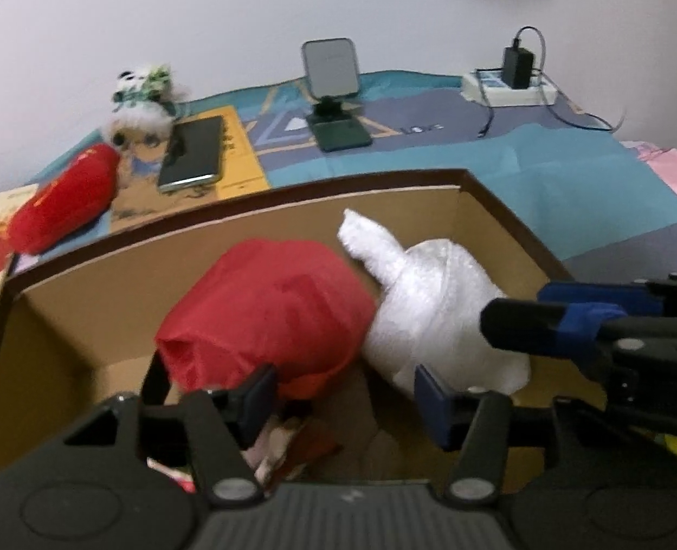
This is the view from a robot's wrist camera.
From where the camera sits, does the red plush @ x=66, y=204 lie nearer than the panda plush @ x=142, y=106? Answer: Yes
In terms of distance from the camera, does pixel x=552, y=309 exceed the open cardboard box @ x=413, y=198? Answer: No
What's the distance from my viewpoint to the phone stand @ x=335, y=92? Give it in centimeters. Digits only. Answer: 46.1
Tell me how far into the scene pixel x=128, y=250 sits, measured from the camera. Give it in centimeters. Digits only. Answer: 21.7
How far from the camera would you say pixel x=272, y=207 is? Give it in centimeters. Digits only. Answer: 24.0
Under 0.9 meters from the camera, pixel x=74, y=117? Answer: Yes
